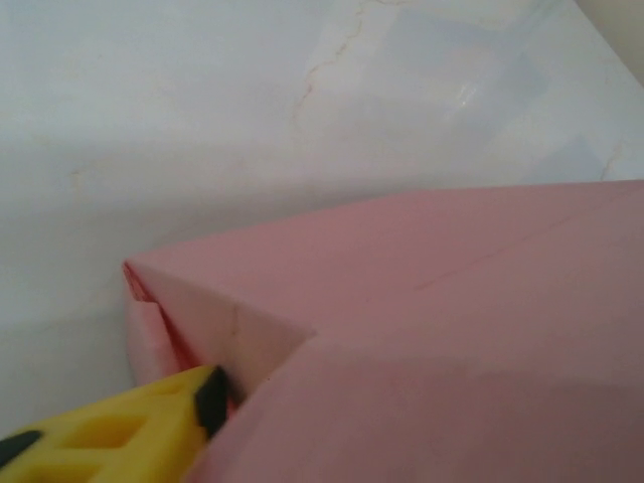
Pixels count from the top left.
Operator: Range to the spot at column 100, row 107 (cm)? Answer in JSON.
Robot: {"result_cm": 17.9}
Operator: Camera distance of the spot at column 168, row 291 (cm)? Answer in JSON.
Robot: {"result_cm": 11.7}
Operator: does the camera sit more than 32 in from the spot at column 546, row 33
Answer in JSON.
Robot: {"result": false}
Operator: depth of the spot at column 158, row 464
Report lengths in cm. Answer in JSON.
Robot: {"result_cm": 6.1}
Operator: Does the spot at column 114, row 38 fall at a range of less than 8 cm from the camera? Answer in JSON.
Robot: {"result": false}
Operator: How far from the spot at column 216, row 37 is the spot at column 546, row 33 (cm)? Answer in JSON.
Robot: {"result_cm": 45.7}
